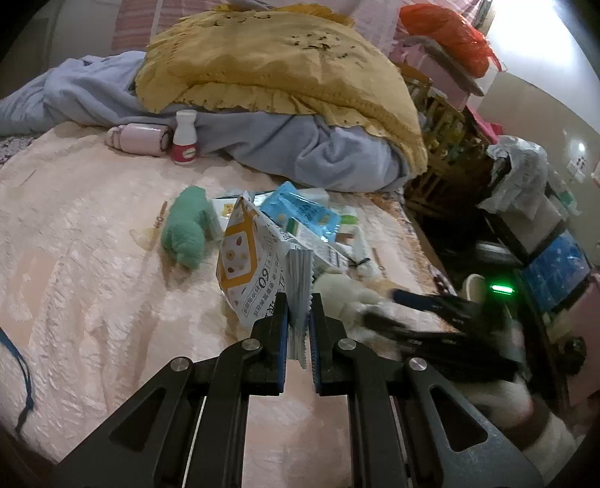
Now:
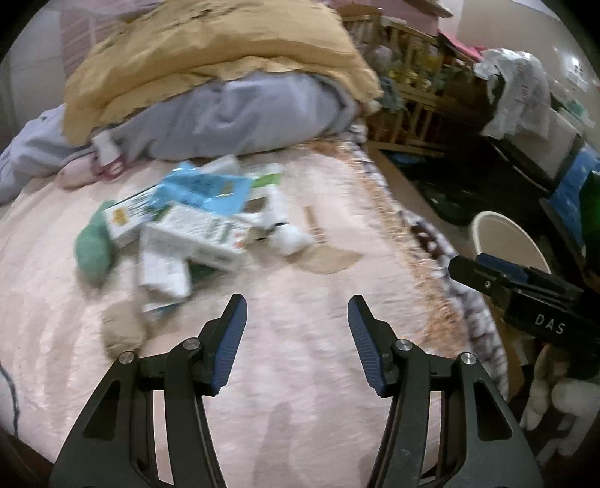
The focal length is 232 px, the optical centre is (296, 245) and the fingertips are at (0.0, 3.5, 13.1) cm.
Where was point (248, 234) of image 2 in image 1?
[347, 262]
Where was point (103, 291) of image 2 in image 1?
[193, 279]
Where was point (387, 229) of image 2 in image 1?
[421, 276]
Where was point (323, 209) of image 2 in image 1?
[384, 253]
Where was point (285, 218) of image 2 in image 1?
[369, 255]
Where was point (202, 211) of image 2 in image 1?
[316, 234]
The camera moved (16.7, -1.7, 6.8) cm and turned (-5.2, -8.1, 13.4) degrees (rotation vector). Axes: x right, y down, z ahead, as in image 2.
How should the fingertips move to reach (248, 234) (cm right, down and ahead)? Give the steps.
Match in image 1: (347, 262)
Lens distortion: small
Without the rotation = (347, 262) rotated by (5.2, 8.1, -13.4) degrees = (383, 225)
Parallax in x = 383 − 248 = 135 px
Pixels from centre = 383 − 296 = 87 px
Depth = (focal length × move right − pixels from centre × move ahead) / parallax = (232 × 16.7 − 87 × 6.8) / 135 = (3874.4 − 591.6) / 135 = 3282.8 / 135 = 24.3 cm
Right of the camera ≈ -5.2 cm
Down from the camera ≈ -1.2 cm
Offset = (right, down, depth) − fingertips = (-5.2, -1.2, 24.3) − (0.0, 3.5, 13.1) = (-5.2, -4.7, 11.2) cm
Between the fingers? no
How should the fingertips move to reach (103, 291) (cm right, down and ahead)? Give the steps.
Match in image 1: (193, 279)
Lens distortion: too large to triangulate
Depth by eye ≈ 21.2 cm
Right of the camera ≈ -24.4 cm
Down from the camera ≈ 5.8 cm
Offset = (right, down, depth) − fingertips = (-24.4, 5.8, 21.2) − (0.0, 3.5, 13.1) = (-24.4, 2.3, 8.1) cm
Between the fingers? no
